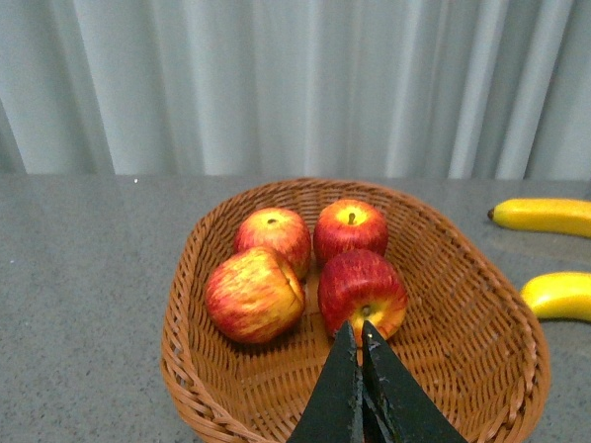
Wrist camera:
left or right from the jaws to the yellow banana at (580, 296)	Right.
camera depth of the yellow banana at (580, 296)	334 millimetres.
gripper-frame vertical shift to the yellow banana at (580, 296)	136 millimetres down.
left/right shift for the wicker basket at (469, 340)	104 millimetres right.
